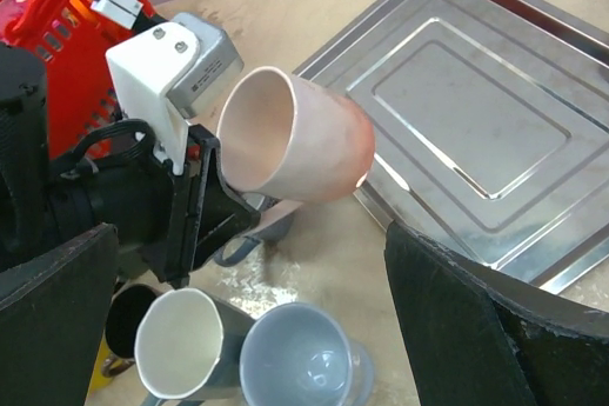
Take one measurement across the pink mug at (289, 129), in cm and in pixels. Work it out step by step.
Actual size ~ 10.1 cm
Opposite edges: (265, 67), (318, 201)
Apparent size = sqrt((318 - 265)**2 + (201 - 67)**2) = 144 px
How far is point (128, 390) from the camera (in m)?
0.489
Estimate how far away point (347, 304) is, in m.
0.420
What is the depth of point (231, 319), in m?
0.367
